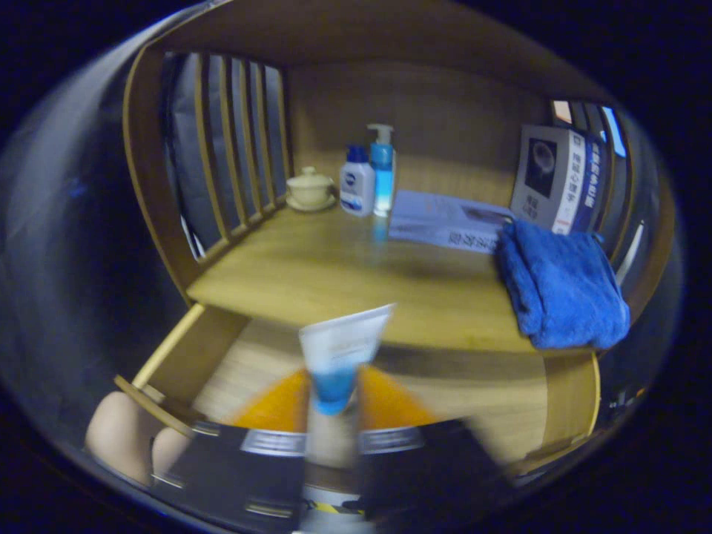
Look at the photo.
is point (371,150) further away than 200 mm from cam
Yes

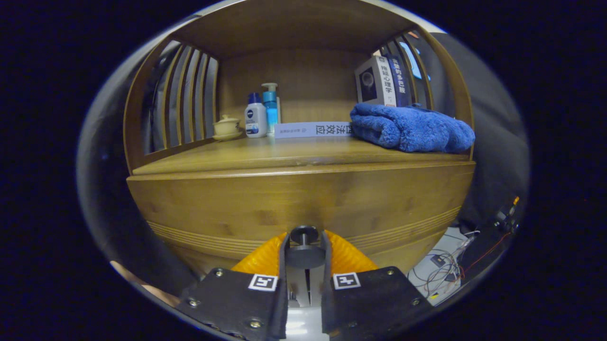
is the white bottle at (255,119) further away than 500 mm from cam
No

